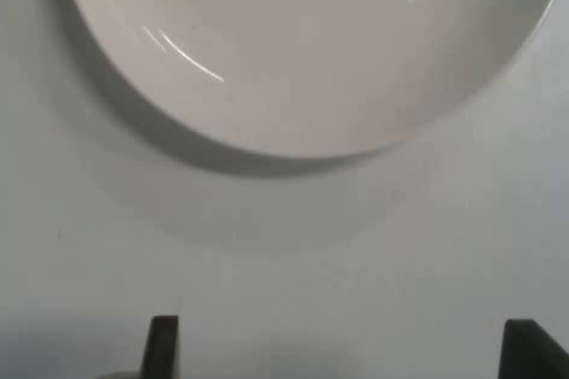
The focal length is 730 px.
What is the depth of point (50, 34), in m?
0.296
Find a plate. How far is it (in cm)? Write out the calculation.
Location: (311, 36)
Edges: (74, 52), (517, 52)
Span in pixels = 517 - 74 = 443 px
Physical span ≈ 16.8 cm
Distance = focal length * physical span / span in pixels = 730 * 16.8 / 443 = 27.7 cm
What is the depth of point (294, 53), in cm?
28.3
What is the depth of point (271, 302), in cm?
29.4
